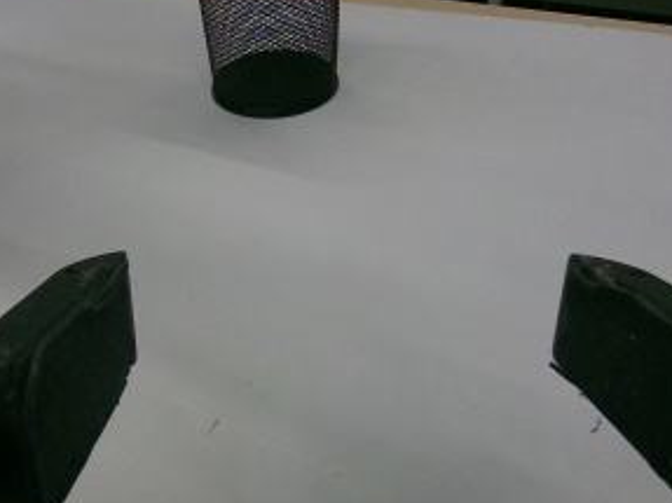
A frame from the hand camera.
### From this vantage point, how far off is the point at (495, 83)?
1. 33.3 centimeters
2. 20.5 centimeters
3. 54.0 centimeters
1

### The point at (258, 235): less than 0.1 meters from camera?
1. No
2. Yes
1

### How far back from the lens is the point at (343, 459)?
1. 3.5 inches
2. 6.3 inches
2

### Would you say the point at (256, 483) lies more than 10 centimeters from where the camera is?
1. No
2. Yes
2

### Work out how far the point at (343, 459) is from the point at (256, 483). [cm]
2.8 centimeters

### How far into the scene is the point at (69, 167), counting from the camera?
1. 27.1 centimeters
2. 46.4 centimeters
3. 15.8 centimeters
1

